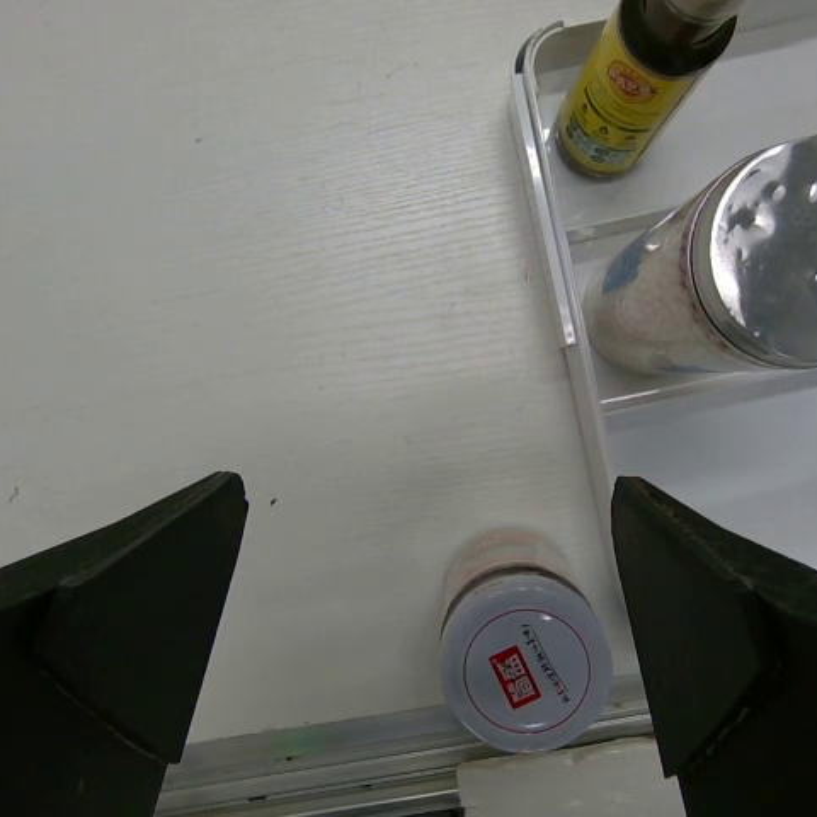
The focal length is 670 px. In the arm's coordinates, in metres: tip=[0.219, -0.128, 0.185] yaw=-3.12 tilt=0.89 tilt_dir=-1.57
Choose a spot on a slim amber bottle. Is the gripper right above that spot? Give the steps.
Slim amber bottle: at (656, 50)
Going straight down, the gripper lands at: (431, 450)
Offset right in the picture ≈ 0.070 m
Offset up in the picture ≈ 0.128 m
Picture right, in the arm's axes = (cos(yaw), sin(yaw)) = (cos(-3.12), sin(-3.12)) = (-1.000, -0.022)
Picture up, in the arm's axes = (-sin(yaw), cos(yaw)) = (0.022, -1.000)
Move = offset right · picture right + offset up · picture up = 0.070 · (-1.000, -0.022) + 0.128 · (0.022, -1.000) = (-0.067, -0.130) m
Target = tip + move = (0.219, -0.128) + (-0.067, -0.130) = (0.152, -0.258) m
Distance to move = √((-0.067)² + (-0.130)²) = 0.146 m
Lined up (within 0.02 m)? 0.146 ≥ 0.02, so no
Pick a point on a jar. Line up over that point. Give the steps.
Jar: at (795, 262)
Going straight down, the gripper lands at: (431, 450)
Offset right in the picture ≈ 0.091 m
Offset up in the picture ≈ 0.054 m
Picture right, in the arm's axes = (cos(yaw), sin(yaw)) = (cos(-3.12), sin(-3.12)) = (-1.000, -0.022)
Picture up, in the arm's axes = (-sin(yaw), cos(yaw)) = (0.022, -1.000)
Move = offset right · picture right + offset up · picture up = 0.091 · (-1.000, -0.022) + 0.054 · (0.022, -1.000) = (-0.090, -0.056) m
Target = tip + move = (0.219, -0.128) + (-0.090, -0.056) = (0.129, -0.184) m
Distance to move = √((-0.090)² + (-0.056)²) = 0.106 m
Lined up before moving (within 0.02 m)? 0.106 ≥ 0.02, so no
